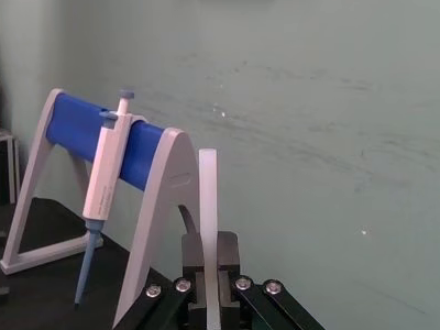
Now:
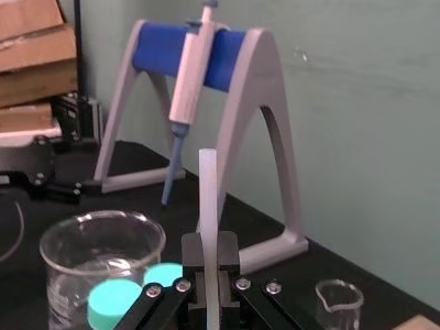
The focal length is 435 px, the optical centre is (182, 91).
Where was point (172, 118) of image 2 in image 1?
[86, 214]
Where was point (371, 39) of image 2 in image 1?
[284, 104]
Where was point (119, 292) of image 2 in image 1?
out of view
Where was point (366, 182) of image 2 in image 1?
[280, 239]
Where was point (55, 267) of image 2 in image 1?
out of view
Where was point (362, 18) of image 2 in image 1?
[276, 83]
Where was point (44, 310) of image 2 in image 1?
out of view
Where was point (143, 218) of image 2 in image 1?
out of view
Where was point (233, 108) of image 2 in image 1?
[149, 211]
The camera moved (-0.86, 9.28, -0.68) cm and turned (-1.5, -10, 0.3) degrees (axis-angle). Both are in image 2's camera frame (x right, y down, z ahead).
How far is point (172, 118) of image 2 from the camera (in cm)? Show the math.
Same point in image 1: (86, 214)
Lens distortion: small
With the camera's turn undone = (86, 214) rotated by (1.5, 10, -0.3) degrees = (164, 199)
Disparity in y = 199 - 118 = 81 px
Pixels from centre = 199 - 91 = 108 px
Depth = (focal length * move down - pixels from centre * move ahead) / disparity = (435 * 9.28 - 108 * (-0.68)) / 81 = (4036.8 - (-73.44)) / 81 = 4110.24 / 81 = 50.7 cm
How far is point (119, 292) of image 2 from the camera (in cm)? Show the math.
Same point in image 1: out of view, so can't triangulate
Depth ≈ 26.2 cm
